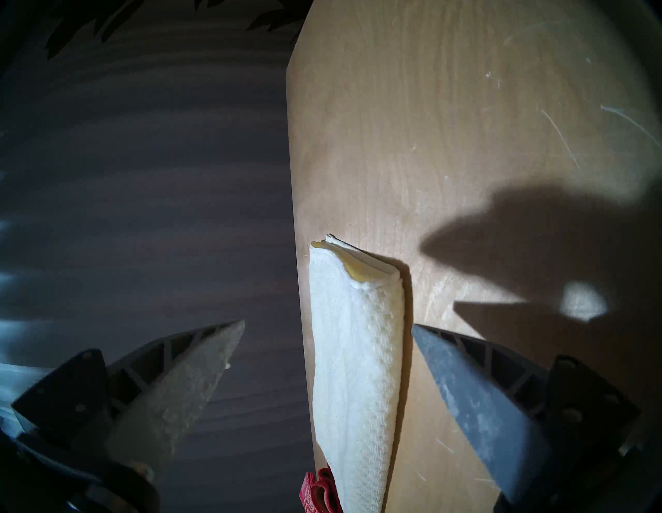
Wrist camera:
proximity winner pixel 344,8 vs pixel 446,336: pixel 446,336
pixel 326,330 depth estimate: 12in
relative depth pixel 257,467 wrt pixel 327,339: 34in
viewer distance to pixel 227,377: 41in
sensor-to-pixel 207,65 distance: 32in
estimated 3D distance, pixel 327,339 to pixel 446,336: 9in
